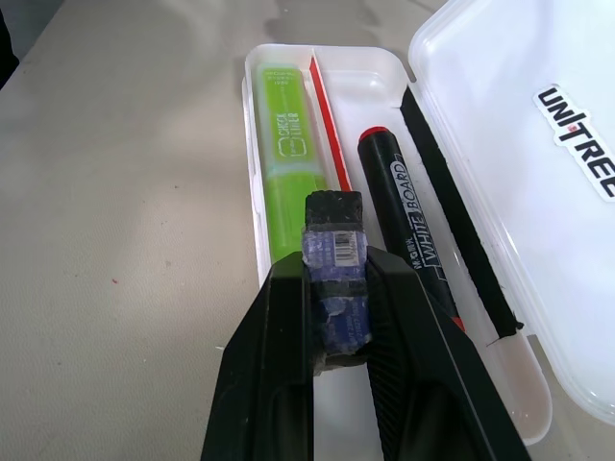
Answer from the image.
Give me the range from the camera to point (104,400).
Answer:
Its depth is about 0.115 m.
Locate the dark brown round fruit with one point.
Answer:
The camera can't see the dark brown round fruit from here.
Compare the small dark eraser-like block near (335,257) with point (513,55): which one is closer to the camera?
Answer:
The small dark eraser-like block near (335,257), I think.
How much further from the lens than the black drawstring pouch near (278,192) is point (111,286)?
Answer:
There isn't a black drawstring pouch in this view.
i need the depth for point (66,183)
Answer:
Somewhere near 0.158 m.
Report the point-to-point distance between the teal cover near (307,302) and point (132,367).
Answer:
No teal cover in view, so I can't say.
